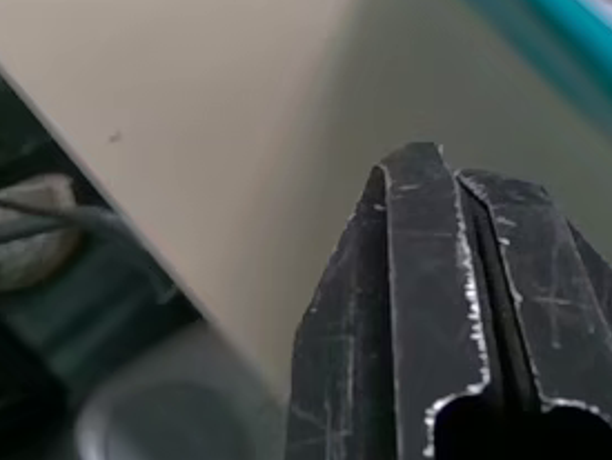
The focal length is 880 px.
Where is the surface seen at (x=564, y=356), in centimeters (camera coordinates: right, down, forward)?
(1.9, 0.9, 6.3)

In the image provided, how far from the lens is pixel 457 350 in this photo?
2.48 inches

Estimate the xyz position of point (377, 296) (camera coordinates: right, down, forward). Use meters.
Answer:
(0.006, 0.005, 0.070)

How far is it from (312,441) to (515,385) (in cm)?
1.5

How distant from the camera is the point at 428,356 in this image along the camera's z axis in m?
0.063

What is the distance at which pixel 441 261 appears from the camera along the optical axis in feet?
0.229

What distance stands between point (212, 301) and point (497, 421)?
0.191m

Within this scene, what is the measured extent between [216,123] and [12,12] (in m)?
0.076

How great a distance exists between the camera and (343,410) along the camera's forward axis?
0.063 meters

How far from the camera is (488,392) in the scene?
0.200ft

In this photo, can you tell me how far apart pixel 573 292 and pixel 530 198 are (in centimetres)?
1.3

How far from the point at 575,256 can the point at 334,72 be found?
18.0cm

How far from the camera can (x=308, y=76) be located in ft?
0.808

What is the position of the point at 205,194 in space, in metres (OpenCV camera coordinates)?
(-0.028, -0.010, 0.252)

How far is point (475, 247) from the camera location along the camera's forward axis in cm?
7.3

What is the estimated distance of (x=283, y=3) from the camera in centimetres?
25.0

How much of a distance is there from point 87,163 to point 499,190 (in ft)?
0.656

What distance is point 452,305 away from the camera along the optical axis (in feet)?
0.217
